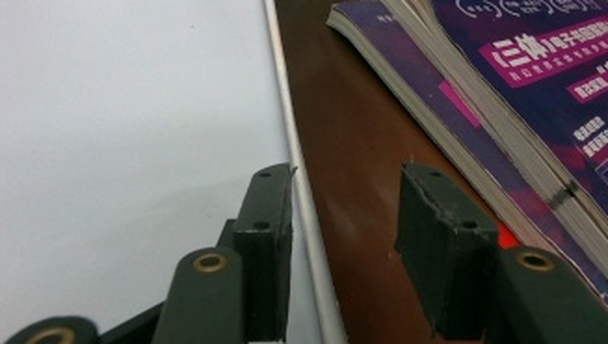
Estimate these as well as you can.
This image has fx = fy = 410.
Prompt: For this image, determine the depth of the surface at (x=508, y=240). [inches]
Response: 5.5in.

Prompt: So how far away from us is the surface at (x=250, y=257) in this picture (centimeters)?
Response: 7.2cm.

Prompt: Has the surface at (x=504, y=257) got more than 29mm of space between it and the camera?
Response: Yes.

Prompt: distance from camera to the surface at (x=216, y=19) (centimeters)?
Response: 18.1cm.

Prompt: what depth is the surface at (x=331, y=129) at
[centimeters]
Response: 15.2cm.

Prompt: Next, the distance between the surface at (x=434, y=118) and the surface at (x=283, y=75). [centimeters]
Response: 6.2cm.

